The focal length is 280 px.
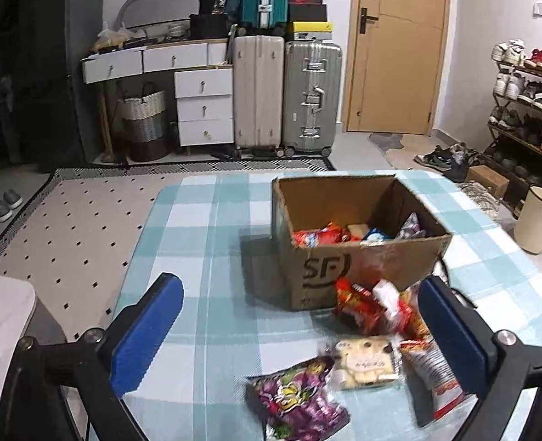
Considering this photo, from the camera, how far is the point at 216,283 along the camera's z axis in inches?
15.62

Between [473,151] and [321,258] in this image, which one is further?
[473,151]

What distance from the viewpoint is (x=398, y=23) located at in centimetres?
181.7

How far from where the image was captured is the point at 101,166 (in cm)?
171.1

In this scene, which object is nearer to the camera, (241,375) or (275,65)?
(241,375)

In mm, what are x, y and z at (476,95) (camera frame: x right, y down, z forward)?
(1772, -1062, 1800)

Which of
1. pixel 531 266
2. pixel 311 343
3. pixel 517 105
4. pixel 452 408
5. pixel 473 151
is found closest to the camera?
pixel 452 408

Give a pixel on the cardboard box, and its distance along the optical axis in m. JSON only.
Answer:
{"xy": [361, 244], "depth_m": 0.303}

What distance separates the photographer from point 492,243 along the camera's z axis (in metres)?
0.444

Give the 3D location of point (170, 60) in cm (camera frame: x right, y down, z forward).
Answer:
(-62.7, -92.7, 142.2)

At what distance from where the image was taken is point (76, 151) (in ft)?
5.407

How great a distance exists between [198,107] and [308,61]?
732mm

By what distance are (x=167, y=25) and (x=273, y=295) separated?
1987mm

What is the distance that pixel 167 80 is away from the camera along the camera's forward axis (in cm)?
175.3

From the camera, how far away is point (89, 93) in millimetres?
1551

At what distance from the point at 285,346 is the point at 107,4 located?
2.467m

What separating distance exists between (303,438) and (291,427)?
1.6 cm

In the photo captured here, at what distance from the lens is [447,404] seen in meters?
0.206

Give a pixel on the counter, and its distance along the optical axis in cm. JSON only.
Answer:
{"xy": [198, 274], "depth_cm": 41.1}
